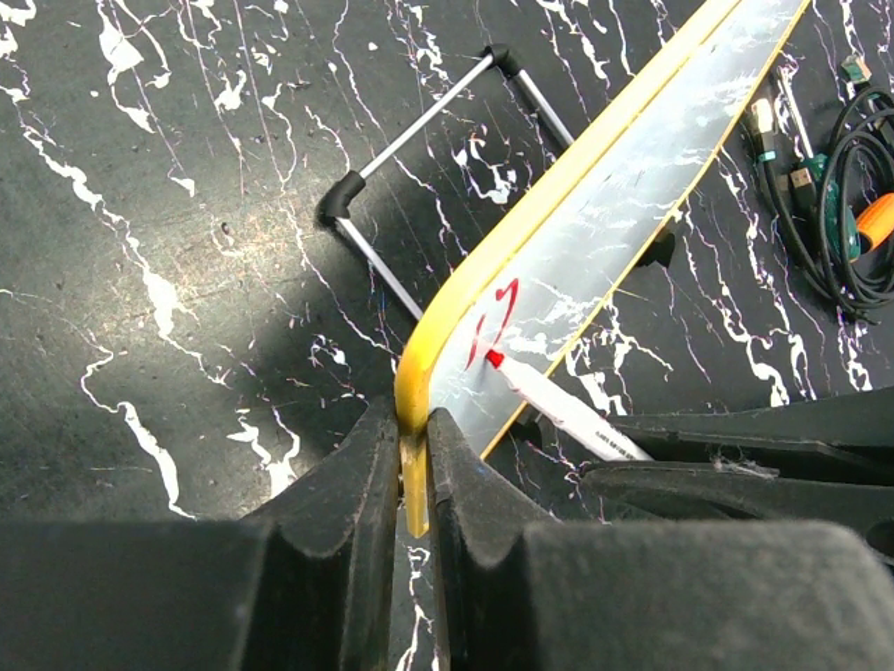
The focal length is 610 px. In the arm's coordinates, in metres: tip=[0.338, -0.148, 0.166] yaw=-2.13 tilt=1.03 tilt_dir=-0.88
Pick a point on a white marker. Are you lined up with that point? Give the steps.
White marker: at (569, 413)
Where the gripper would land, going straight down: (267, 400)
Offset right in the picture ≈ 0.046 m
Offset up in the picture ≈ -0.001 m
Picture right, in the arm's axes = (cos(yaw), sin(yaw)) = (cos(-2.13), sin(-2.13)) = (-0.531, -0.848)
Picture up, in the arm's axes = (-sin(yaw), cos(yaw)) = (0.848, -0.531)
Move = offset right × picture right + offset up × picture up = 0.046 × (-0.531, -0.848) + (-0.001) × (0.848, -0.531) = (-0.025, -0.038) m
Target = tip + move = (0.338, -0.148) + (-0.025, -0.038) = (0.313, -0.186) m
Distance to move = √((-0.025)² + (-0.038)²) = 0.045 m
Lined up (within 0.02 m)? 0.045 ≥ 0.02, so no
